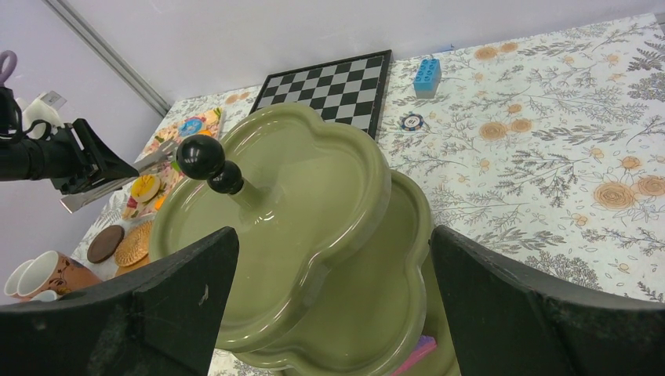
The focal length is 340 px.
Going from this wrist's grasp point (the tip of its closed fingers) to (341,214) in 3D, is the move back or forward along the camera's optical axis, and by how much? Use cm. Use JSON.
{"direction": "forward", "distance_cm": 7.5}

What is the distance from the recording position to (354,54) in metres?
0.756

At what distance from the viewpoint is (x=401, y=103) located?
643mm

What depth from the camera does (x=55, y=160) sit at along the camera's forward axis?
1.589 ft

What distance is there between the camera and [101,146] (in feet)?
1.795

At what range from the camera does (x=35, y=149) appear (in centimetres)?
46.0

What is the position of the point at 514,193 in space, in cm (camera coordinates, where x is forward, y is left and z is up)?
(45.9, -24.3, -0.3)

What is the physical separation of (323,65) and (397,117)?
10.29 inches

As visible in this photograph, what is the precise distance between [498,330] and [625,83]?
593mm

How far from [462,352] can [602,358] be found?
0.206 ft

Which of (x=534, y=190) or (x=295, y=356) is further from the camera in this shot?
(x=534, y=190)

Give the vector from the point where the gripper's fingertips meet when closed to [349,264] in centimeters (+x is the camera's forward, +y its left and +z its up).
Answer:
(18.2, -1.4, -5.3)

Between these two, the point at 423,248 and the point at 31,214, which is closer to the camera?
the point at 423,248

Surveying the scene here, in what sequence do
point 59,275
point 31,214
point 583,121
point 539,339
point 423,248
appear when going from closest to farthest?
point 539,339 < point 423,248 < point 583,121 < point 59,275 < point 31,214

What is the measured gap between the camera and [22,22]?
72.0cm

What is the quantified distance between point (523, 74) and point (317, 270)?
556 millimetres

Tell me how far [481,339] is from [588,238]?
388 millimetres

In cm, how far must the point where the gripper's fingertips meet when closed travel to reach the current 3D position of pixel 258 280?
10.1

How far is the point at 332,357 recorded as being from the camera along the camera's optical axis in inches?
11.38

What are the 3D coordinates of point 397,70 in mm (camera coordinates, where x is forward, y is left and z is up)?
(704, -129, 254)

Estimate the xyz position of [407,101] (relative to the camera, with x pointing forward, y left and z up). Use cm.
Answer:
(63.9, -13.5, 17.1)

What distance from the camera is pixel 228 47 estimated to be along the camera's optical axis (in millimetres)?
801

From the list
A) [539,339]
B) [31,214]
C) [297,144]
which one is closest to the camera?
[539,339]

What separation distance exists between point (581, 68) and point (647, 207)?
0.869ft

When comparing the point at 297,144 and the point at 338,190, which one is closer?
the point at 338,190

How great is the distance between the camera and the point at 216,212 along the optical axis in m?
0.282

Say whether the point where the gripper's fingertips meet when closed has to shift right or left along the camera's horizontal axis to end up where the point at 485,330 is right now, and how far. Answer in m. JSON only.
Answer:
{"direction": "right", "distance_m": 0.043}
